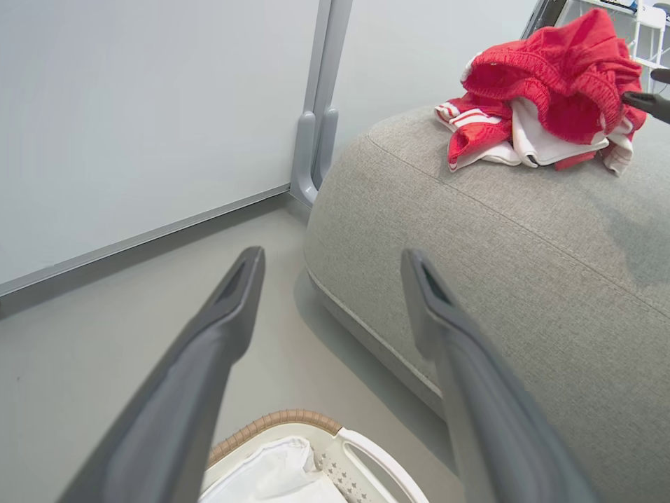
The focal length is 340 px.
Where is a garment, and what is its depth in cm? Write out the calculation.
Location: (548, 80)
Opposite edges: (540, 164), (542, 28)
Size in pixels = √((542 − 540)² + (164 − 28)²) = 136 px
Actual size ≈ 12.9 cm
Depth = focal length × actual size ÷ size in pixels = 340 × 12.9 ÷ 136 = 32.2 cm
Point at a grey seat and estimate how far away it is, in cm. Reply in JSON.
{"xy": [604, 267], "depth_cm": 28.0}
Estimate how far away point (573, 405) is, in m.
0.289
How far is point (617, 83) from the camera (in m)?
0.293
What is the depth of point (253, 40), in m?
0.502
